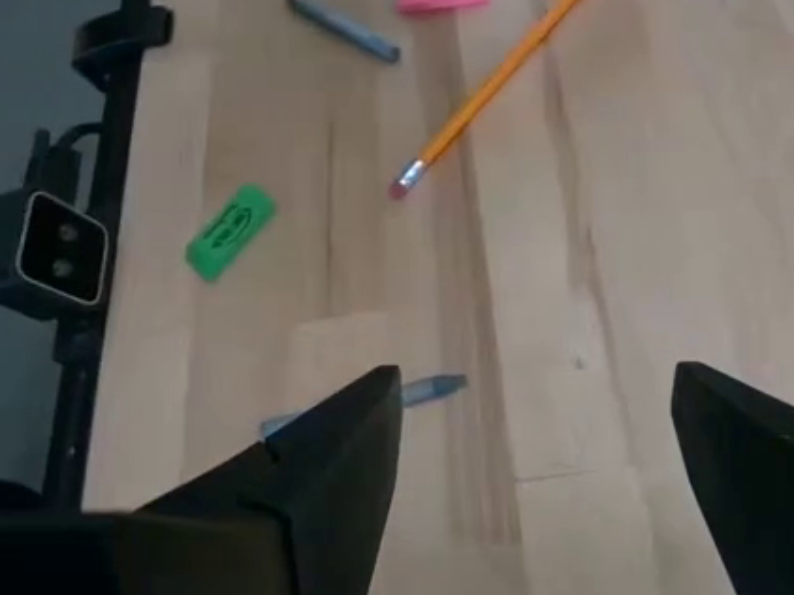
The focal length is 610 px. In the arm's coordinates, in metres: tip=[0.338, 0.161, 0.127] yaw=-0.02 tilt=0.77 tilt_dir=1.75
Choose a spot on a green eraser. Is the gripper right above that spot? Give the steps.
Green eraser: pixel (251, 208)
Going straight down, the gripper lands at: (570, 465)
Offset right in the image ≈ -0.146 m
Offset up in the image ≈ 0.119 m
Image right, in the arm's axes = (cos(yaw), sin(yaw)) = (cos(-0.02), sin(-0.02)) = (1.000, -0.020)
Image up, in the arm's axes = (-sin(yaw), cos(yaw)) = (0.020, 1.000)
Move = offset right × image right + offset up × image up = -0.146 × (1.000, -0.020) + 0.119 × (0.020, 1.000) = (-0.144, 0.122) m
New position = tip + move = (0.338, 0.161) + (-0.144, 0.122) = (0.194, 0.283) m
Length of the move = √((-0.144)² + 0.122²) = 0.189 m
Lined up (within 0.02 m)? 0.189 ≥ 0.02, so no
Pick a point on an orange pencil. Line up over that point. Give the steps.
Orange pencil: pixel (539, 29)
Going straight down, the gripper lands at: (570, 465)
Offset right in the image ≈ -0.005 m
Offset up in the image ≈ 0.213 m
Image right, in the arm's axes = (cos(yaw), sin(yaw)) = (cos(-0.02), sin(-0.02)) = (1.000, -0.020)
Image up, in the arm's axes = (-sin(yaw), cos(yaw)) = (0.020, 1.000)
Move = offset right × image right + offset up × image up = -0.005 × (1.000, -0.020) + 0.213 × (0.020, 1.000) = (-0.001, 0.213) m
New position = tip + move = (0.338, 0.161) + (-0.001, 0.213) = (0.337, 0.374) m
Length of the move = √((-0.001)² + 0.213²) = 0.213 m
Lined up before the move (within 0.02 m)? 0.213 ≥ 0.02, so no
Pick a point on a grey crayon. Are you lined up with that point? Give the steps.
Grey crayon: pixel (333, 23)
Going straight down, the gripper lands at: (570, 465)
Offset right in the image ≈ -0.116 m
Offset up in the image ≈ 0.231 m
Image right, in the arm's axes = (cos(yaw), sin(yaw)) = (cos(-0.02), sin(-0.02)) = (1.000, -0.020)
Image up, in the arm's axes = (-sin(yaw), cos(yaw)) = (0.020, 1.000)
Move = offset right × image right + offset up × image up = -0.116 × (1.000, -0.020) + 0.231 × (0.020, 1.000) = (-0.111, 0.233) m
New position = tip + move = (0.338, 0.161) + (-0.111, 0.233) = (0.227, 0.394) m
Length of the move = √((-0.111)² + 0.233²) = 0.258 m
Lined up (within 0.02 m)? 0.258 ≥ 0.02, so no
